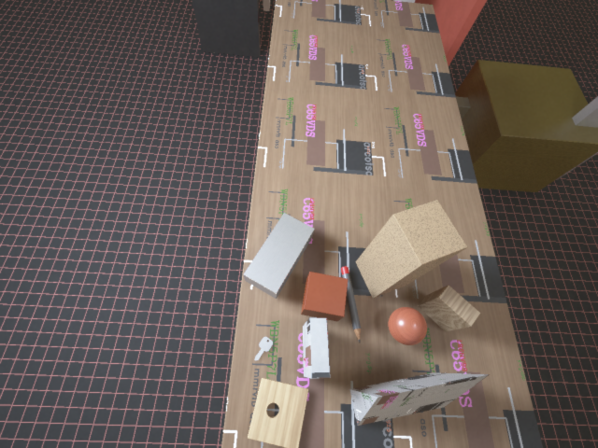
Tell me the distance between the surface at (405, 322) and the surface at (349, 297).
11 centimetres
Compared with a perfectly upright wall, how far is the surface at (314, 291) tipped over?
90 degrees
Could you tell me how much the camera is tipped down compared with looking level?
64 degrees
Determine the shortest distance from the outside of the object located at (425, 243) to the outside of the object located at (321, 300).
5 centimetres
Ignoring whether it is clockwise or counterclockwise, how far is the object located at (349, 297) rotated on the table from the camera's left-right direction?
82 degrees
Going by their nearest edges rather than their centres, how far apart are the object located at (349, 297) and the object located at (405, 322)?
5 centimetres
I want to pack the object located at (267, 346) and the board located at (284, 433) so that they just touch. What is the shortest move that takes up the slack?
3 centimetres
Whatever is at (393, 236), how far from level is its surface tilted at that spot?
90 degrees
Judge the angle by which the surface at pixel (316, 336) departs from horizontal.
0 degrees
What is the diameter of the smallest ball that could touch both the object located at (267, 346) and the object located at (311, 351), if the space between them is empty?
5 centimetres
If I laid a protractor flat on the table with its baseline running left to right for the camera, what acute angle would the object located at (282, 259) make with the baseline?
61 degrees
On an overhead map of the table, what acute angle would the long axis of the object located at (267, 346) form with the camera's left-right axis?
57 degrees
